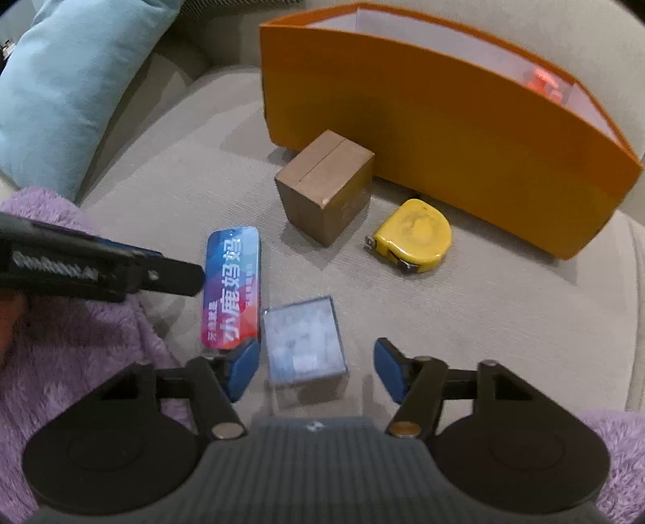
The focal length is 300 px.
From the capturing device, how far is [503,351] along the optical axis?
0.603 feet

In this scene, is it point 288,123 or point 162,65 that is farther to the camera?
point 162,65

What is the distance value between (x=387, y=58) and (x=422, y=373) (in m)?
0.175

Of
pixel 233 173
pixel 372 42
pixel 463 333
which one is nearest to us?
pixel 372 42

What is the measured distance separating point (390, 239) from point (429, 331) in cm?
6.9

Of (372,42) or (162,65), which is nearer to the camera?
(372,42)

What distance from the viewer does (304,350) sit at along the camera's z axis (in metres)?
0.139

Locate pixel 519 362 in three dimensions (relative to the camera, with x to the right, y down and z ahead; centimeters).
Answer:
(14.5, 6.4, 17.9)

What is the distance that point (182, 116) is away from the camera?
1.132ft

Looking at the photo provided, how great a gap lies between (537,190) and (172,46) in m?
0.585

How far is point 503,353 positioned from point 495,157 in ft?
0.451

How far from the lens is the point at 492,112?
144 millimetres

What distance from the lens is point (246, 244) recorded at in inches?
8.19

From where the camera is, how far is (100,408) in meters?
0.053

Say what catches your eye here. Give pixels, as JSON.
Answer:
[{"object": "clear plastic cube", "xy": [302, 341]}]

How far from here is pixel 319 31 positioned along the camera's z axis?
148 millimetres

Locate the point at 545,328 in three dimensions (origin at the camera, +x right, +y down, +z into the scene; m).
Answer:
(0.179, 0.043, 0.189)

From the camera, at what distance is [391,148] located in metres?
0.207
